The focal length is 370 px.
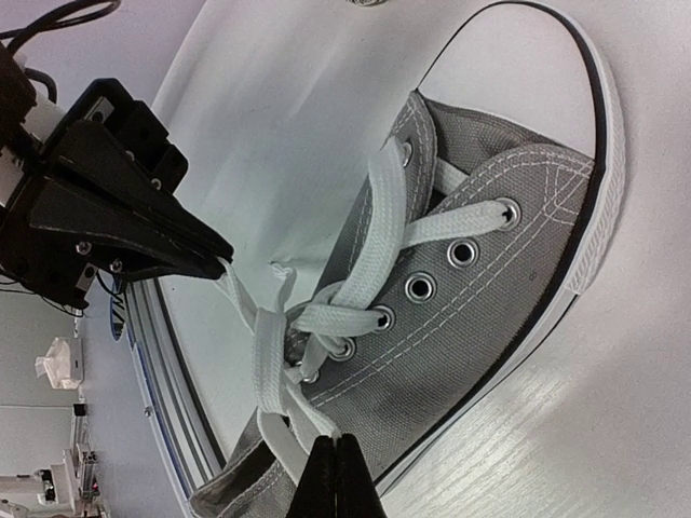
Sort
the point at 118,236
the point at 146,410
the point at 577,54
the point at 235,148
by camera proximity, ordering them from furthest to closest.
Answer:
1. the point at 146,410
2. the point at 235,148
3. the point at 118,236
4. the point at 577,54

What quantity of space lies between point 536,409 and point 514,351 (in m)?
0.034

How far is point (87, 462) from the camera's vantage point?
0.554m

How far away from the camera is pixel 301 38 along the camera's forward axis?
25.3cm

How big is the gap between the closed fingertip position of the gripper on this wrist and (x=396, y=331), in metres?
0.039

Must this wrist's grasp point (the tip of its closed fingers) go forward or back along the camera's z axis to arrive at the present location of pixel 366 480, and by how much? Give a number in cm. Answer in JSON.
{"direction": "back", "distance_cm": 2.4}

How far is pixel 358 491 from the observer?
6.6cm

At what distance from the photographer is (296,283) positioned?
0.716 feet

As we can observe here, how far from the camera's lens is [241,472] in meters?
0.139

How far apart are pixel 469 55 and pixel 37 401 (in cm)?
191.0

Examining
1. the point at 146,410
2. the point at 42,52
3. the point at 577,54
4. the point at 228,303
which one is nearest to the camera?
the point at 577,54

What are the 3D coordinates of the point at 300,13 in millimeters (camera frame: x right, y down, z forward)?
(-31, -205, 262)

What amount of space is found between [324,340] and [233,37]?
374 mm

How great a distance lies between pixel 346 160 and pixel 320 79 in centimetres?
7.3

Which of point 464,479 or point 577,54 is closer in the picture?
point 577,54

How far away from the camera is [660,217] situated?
9.5 cm

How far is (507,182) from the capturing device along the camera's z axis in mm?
96

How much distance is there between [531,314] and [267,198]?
19.3 cm

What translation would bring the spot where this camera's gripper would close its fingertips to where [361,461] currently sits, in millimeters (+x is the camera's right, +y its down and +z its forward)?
(3, -4, -16)

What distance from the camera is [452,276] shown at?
0.106 metres

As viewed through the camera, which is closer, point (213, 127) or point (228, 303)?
point (228, 303)

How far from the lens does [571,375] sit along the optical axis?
111 millimetres

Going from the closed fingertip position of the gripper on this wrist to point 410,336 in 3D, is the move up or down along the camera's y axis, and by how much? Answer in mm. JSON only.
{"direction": "up", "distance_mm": 27}

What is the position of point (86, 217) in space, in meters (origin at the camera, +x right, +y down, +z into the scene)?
(-0.089, -0.015, 0.111)

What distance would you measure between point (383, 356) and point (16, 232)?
0.487 feet

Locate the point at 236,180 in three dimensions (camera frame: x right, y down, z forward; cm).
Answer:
(-8.0, -6.3, 28.5)

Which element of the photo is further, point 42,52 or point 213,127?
point 42,52
